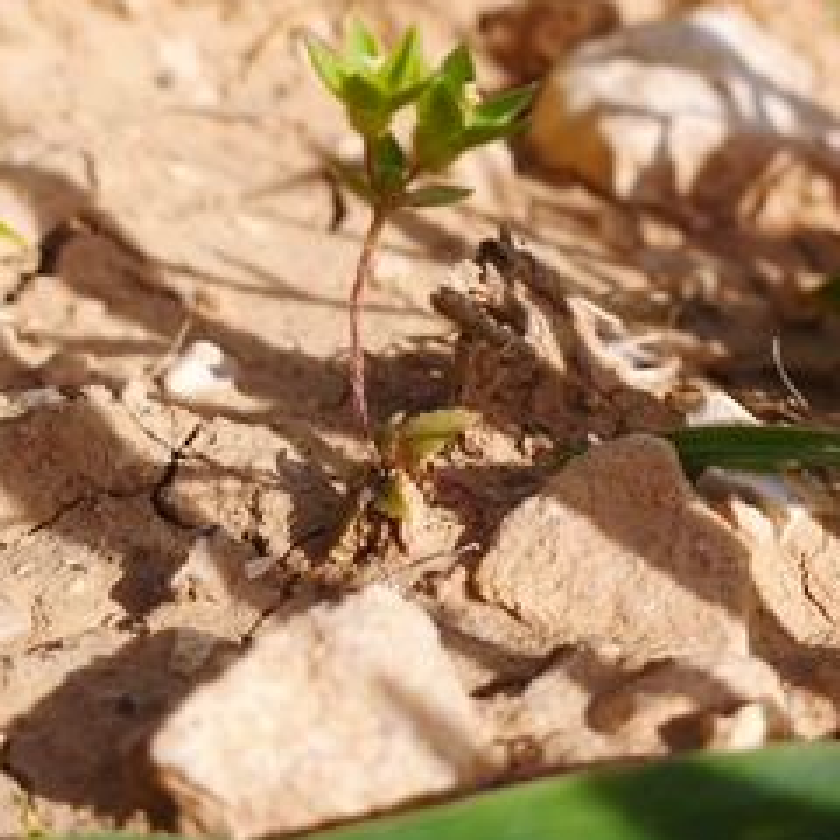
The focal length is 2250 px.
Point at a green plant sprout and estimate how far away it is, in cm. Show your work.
Position in the image: (390, 197)
Endpoints: (390, 512), (411, 29)
Apparent size = √((411 - 390)² + (512 - 29)²) = 483 px
True size ≈ 5.0 cm
Depth = focal length × true size / apparent size = 2250 × 5.0 / 483 = 23.3 cm
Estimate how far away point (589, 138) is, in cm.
32.7
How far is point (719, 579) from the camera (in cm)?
22.1
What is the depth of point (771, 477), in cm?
23.6
